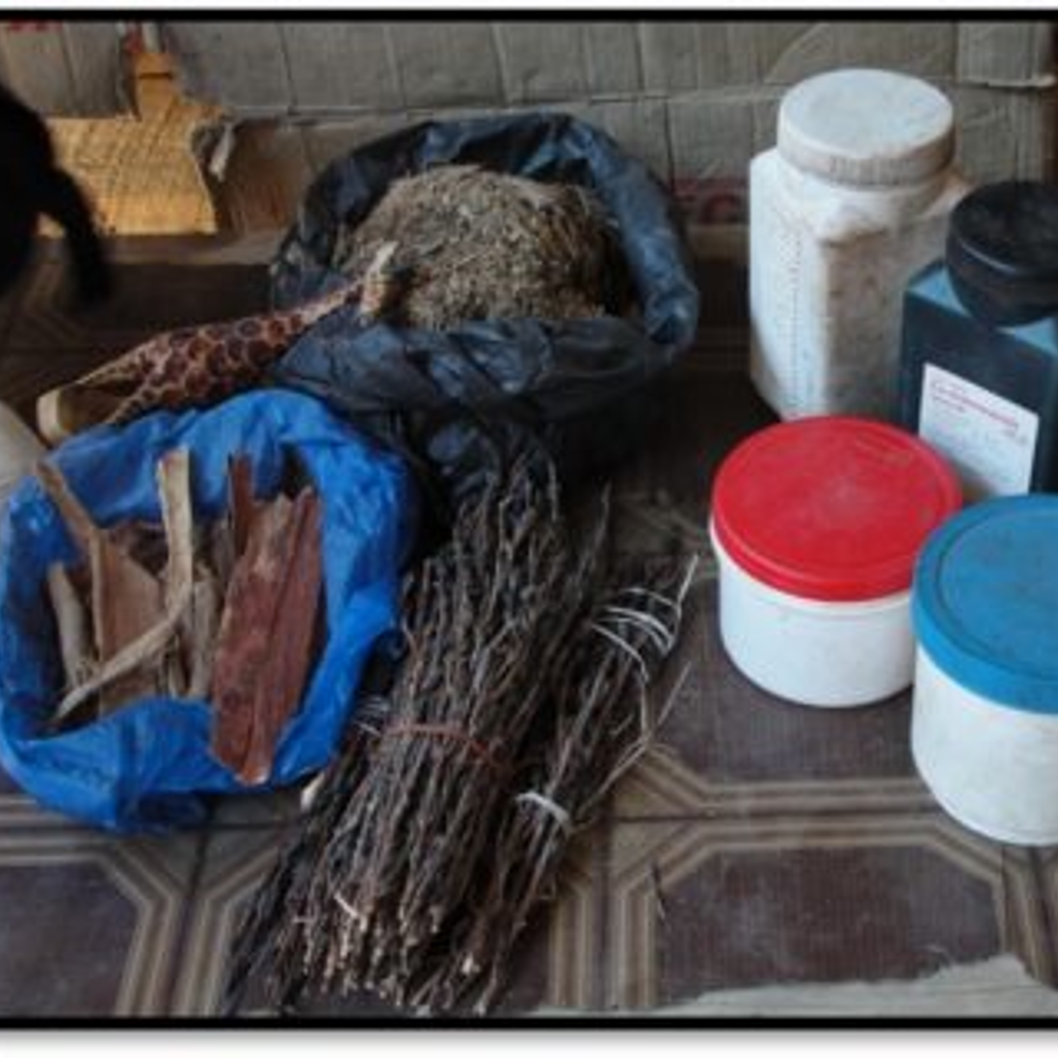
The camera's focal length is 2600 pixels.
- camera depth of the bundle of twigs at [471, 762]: 1.29 meters.
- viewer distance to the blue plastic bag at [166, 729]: 1.30 meters.
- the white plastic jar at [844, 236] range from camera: 1.39 meters.
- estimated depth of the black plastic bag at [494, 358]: 1.41 meters.
